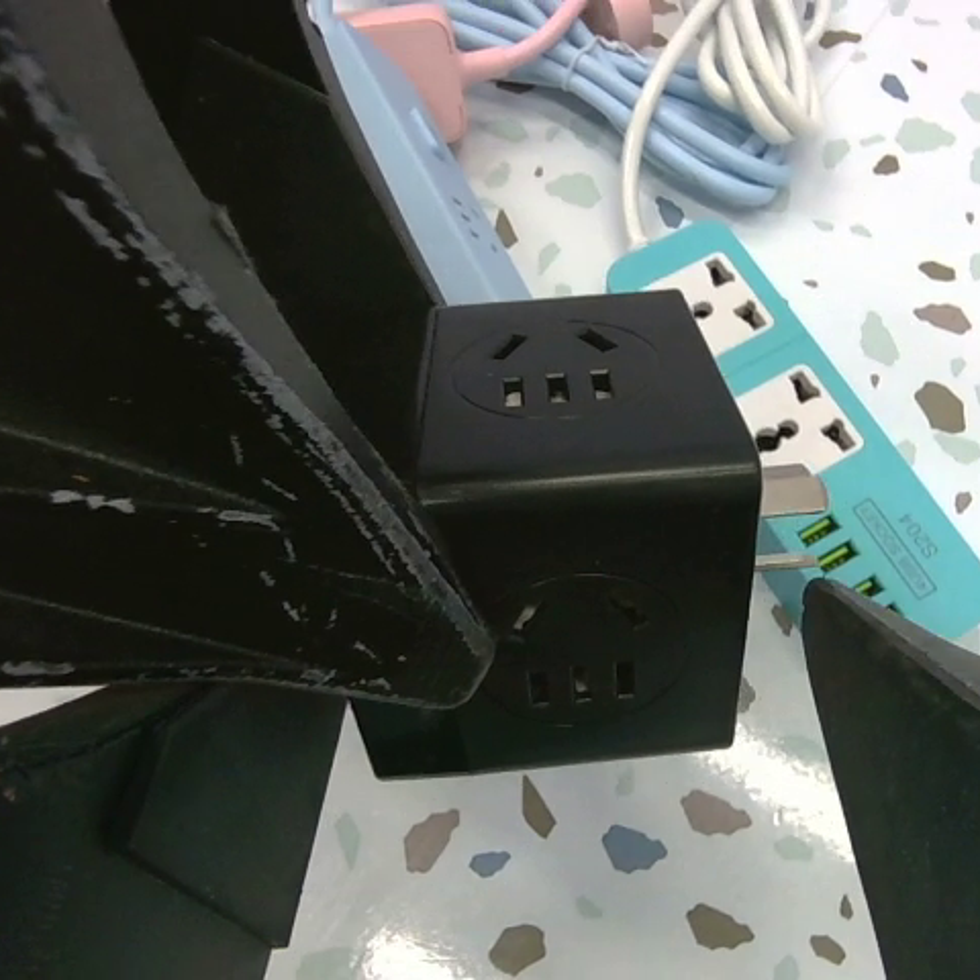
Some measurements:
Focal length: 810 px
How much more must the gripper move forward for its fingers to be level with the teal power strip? 2.4 inches
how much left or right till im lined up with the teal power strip right by 3.5 inches
